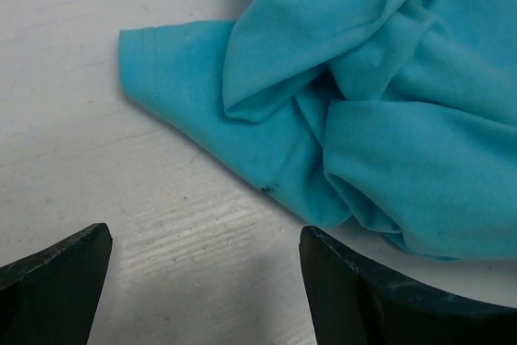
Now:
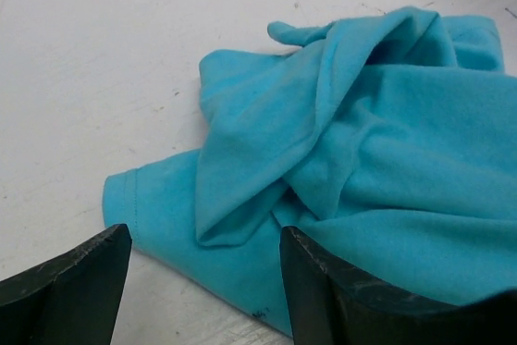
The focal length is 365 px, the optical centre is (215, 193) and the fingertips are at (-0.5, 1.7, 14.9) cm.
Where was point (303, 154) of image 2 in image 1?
[361, 40]
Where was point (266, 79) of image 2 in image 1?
out of view
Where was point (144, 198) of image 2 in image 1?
[164, 60]
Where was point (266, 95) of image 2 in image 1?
out of view
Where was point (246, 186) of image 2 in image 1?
[290, 62]
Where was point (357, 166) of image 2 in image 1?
[411, 56]
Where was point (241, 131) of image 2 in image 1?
[295, 3]
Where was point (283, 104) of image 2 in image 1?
out of view
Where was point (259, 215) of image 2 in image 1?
[282, 99]
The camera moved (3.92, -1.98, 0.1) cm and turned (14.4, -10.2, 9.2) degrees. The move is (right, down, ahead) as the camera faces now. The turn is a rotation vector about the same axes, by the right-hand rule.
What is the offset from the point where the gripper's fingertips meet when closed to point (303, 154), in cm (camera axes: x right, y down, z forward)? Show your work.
Same point in image 1: (361, 40)
Lens distortion: small
With the camera's turn undone = (361, 40) rotated by (-14.4, 10.2, -9.2) degrees = (407, 105)
Parallax in x = 407 - 303 = 104 px
Pixels from centre = 407 - 215 = 192 px
Depth = (focal length * move right - pixels from centre * move ahead) / parallax = (365 * 3.92 - 192 * 0.1) / 104 = (1430.8 - 19.2) / 104 = 1411.6 / 104 = 13.6 cm
Right of the camera = (x - centre x) * depth / focal length = (303 - 215) * 13.6 / 365 = 3.3 cm
Down from the camera = (y - centre y) * depth / focal length = (154 - 193) * 13.6 / 365 = -1.5 cm
Offset = (right, down, depth) - fingertips = (3.3, -1.5, 13.6) - (-0.5, 1.7, 14.9) = (3.8, -3.2, -1.3) cm
If I closed now, would that point be between the fingertips? no
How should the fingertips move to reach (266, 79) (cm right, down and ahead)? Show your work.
Same point in image 1: out of view, so can't triangulate
Depth: about 17.5 cm
Right of the camera = (x - centre x) * depth / focal length = (266 - 215) * 17.5 / 365 = 2.4 cm
Down from the camera = (y - centre y) * depth / focal length = (79 - 193) * 17.5 / 365 = -5.5 cm
Offset = (right, down, depth) - fingertips = (2.4, -5.5, 17.5) - (-0.5, 1.7, 14.9) = (2.9, -7.2, 2.6) cm
If I closed now, would that point be between the fingertips? no
